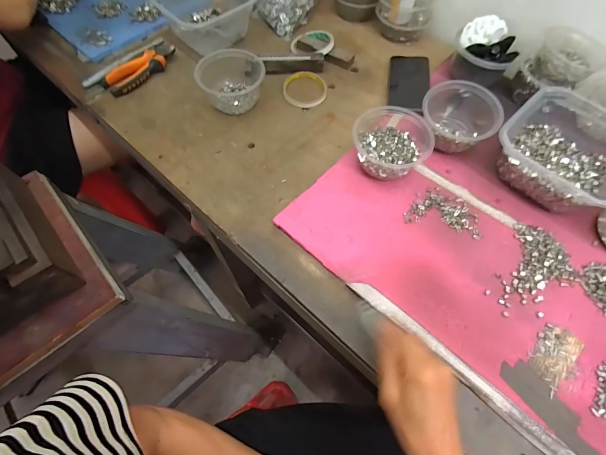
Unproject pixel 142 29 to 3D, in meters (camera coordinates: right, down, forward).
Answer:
(-0.332, -0.409, 0.664)

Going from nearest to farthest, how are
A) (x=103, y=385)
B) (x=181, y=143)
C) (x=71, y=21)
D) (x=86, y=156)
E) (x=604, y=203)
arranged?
(x=103, y=385)
(x=604, y=203)
(x=181, y=143)
(x=71, y=21)
(x=86, y=156)

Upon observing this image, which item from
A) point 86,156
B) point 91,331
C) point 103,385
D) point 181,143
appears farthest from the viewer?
point 86,156

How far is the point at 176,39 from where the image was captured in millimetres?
661

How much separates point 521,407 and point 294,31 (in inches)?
29.40

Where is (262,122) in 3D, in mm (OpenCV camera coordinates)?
(-71, -186, 568)

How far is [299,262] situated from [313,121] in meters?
0.27

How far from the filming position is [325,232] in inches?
18.11

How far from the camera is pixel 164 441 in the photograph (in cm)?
35.6

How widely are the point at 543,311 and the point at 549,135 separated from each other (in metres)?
0.29

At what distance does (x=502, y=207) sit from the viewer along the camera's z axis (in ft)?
1.58

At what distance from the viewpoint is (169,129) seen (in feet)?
1.82

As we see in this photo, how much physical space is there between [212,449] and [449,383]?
29.5 cm

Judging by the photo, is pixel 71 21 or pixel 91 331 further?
pixel 71 21

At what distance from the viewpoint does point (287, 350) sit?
3.434ft

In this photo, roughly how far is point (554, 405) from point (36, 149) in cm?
105.5

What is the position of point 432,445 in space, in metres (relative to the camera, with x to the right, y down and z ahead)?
(0.113, 0.190, 0.280)

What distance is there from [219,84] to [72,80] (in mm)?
281

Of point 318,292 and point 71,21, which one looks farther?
point 71,21

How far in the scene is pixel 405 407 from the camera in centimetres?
29.5

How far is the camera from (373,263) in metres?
0.44

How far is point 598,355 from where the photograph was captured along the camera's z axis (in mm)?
383

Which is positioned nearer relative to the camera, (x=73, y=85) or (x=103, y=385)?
(x=103, y=385)
